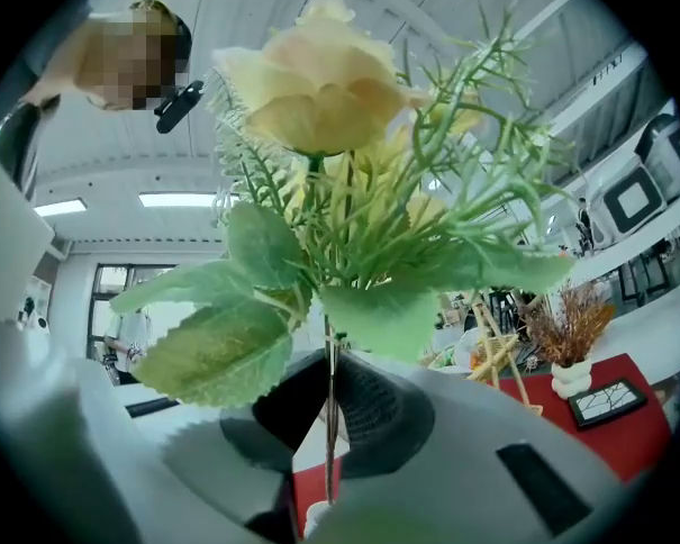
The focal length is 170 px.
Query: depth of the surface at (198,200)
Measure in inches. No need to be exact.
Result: 55in
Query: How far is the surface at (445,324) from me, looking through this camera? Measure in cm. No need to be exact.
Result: 442cm
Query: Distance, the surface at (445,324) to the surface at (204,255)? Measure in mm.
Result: 6182mm
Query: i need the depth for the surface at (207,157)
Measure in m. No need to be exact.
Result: 1.30m
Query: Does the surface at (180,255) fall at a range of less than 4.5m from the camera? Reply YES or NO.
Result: YES
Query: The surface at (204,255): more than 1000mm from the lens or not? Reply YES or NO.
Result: YES
